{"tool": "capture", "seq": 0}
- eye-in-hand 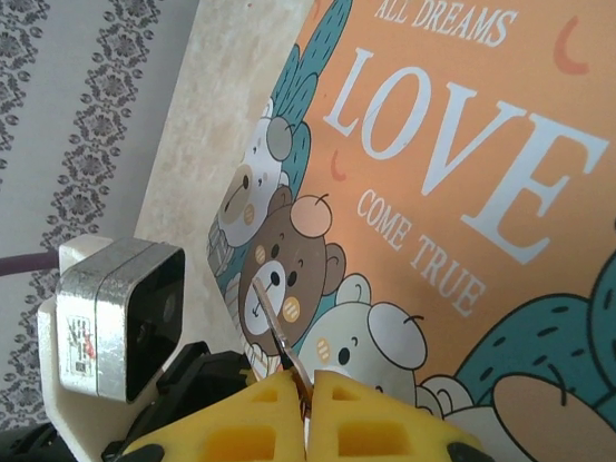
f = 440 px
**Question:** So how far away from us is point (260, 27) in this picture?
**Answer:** About 0.395 m.

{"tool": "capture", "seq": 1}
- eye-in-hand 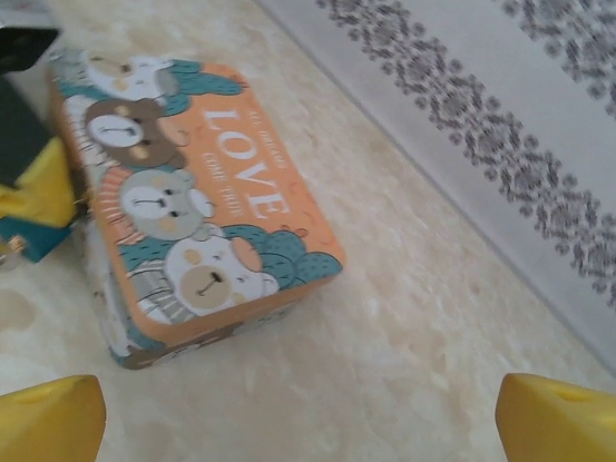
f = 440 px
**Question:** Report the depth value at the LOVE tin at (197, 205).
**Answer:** About 0.231 m.

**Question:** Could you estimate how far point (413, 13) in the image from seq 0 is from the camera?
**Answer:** About 0.114 m.

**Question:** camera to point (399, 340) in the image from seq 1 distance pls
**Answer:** About 0.356 m.

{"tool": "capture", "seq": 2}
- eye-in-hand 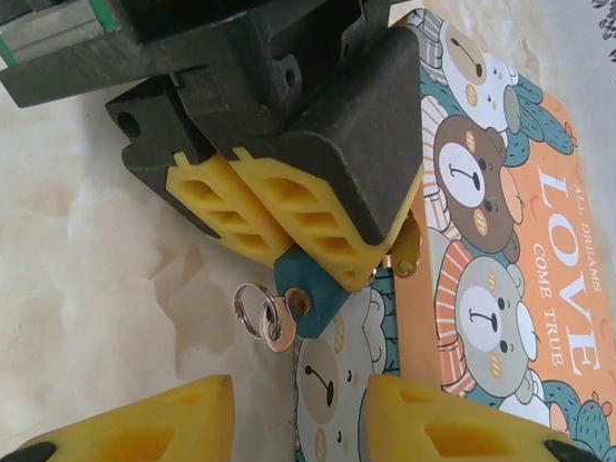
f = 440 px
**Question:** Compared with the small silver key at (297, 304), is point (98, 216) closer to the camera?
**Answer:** No.

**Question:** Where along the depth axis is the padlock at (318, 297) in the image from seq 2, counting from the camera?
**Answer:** About 0.119 m.

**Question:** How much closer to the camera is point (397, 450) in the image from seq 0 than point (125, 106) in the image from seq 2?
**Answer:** 0.022 m.

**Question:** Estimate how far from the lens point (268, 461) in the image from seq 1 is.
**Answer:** About 0.249 m.

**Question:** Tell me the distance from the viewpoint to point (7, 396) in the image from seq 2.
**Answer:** About 0.118 m.

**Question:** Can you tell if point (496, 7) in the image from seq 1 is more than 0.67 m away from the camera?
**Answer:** No.

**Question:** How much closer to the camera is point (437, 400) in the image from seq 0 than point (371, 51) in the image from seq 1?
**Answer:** 0.456 m.

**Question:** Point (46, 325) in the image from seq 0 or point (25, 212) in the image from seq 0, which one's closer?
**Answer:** Point (46, 325) in the image from seq 0.

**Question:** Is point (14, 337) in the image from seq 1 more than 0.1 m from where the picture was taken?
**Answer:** Yes.

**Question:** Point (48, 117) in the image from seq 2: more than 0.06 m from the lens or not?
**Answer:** Yes.

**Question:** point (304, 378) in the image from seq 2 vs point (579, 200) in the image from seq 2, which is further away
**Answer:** Point (579, 200) in the image from seq 2.

